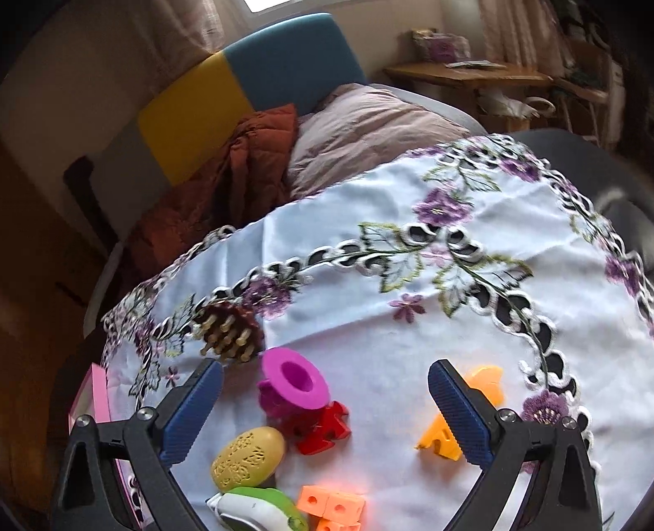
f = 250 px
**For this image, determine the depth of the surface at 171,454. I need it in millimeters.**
about 52 millimeters

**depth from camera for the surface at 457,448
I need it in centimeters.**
about 10.6 centimeters

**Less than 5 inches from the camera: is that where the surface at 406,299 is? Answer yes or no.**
no

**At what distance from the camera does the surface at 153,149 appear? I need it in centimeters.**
about 66.8 centimeters

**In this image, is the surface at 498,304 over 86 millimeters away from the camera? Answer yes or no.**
yes

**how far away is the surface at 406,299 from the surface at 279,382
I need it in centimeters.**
about 12.1 centimeters

